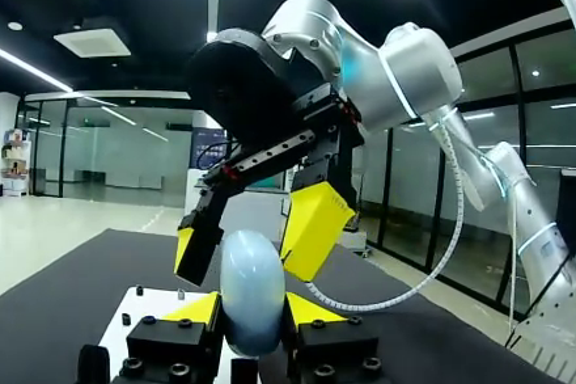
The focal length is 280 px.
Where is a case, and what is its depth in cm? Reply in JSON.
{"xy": [254, 282], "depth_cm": 9.8}
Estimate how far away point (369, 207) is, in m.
3.77
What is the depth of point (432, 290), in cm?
205.2
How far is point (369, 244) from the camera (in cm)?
358.2
